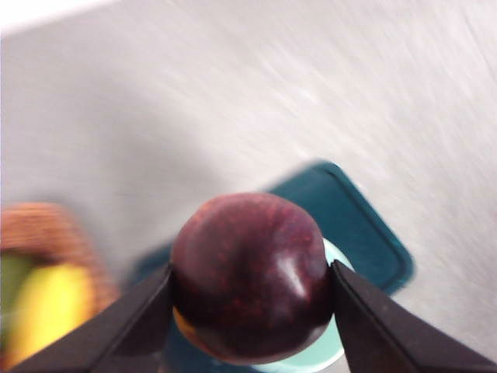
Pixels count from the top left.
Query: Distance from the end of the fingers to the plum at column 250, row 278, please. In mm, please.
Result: It measures 24 millimetres.
